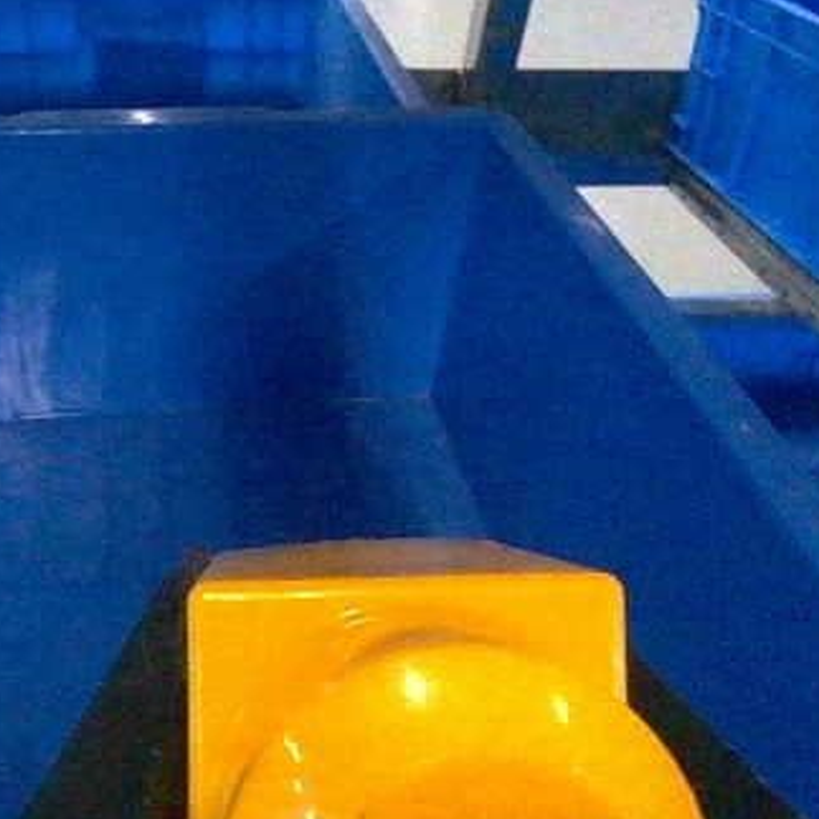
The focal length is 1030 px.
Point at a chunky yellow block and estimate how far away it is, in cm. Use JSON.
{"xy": [432, 787], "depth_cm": 6.2}
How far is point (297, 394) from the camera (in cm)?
57.7
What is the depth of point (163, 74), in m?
0.90
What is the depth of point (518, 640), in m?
0.07
